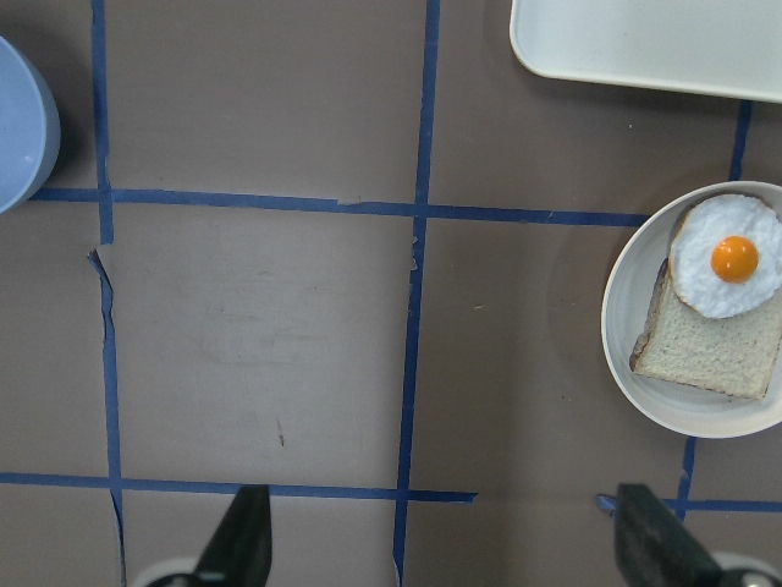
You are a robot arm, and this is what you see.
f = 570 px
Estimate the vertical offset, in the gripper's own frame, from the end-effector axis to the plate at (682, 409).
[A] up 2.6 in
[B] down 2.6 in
[B]
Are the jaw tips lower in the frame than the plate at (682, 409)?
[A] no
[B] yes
[B]
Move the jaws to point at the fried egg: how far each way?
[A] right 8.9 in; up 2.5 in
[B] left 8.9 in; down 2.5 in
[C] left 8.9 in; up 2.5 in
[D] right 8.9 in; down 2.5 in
[A]
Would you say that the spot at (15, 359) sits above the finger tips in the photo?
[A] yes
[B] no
[A]
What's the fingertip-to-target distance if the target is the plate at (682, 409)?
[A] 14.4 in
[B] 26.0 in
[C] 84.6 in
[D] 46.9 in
[A]
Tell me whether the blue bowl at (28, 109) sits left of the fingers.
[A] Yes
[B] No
[A]
